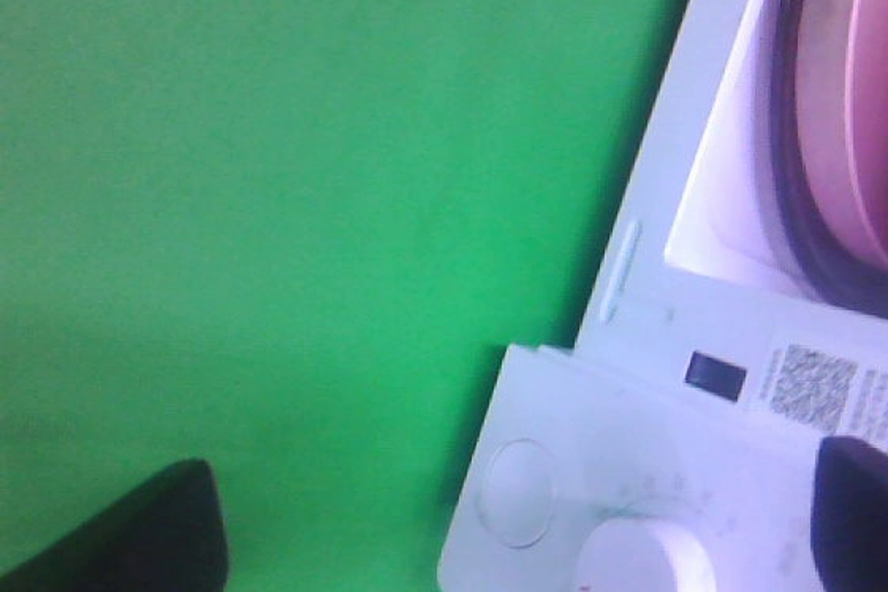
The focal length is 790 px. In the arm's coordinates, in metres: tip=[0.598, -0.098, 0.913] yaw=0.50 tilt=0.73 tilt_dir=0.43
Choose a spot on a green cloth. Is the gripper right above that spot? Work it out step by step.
Green cloth: at (307, 176)
Where the gripper would land: (154, 255)
Error right in the picture ≈ 0.047 m
Error up in the picture ≈ 0.014 m
Picture right, in the arm's axes = (cos(yaw), sin(yaw)) = (cos(0.50), sin(0.50)) = (0.878, 0.479)
Picture up, in the arm's axes = (-sin(yaw), cos(yaw)) = (-0.479, 0.878)
Move = error right × picture right + error up × picture up = 0.047 × (0.878, 0.479) + 0.014 × (-0.479, 0.878) = (0.035, 0.035) m
New position = tip + move = (0.598, -0.098) + (0.035, 0.035) = (0.633, -0.063) m
Length of the move = √(0.035² + 0.035²) = 0.049 m
Lined up (within 0.02 m)? 0.049 ≥ 0.02, so no
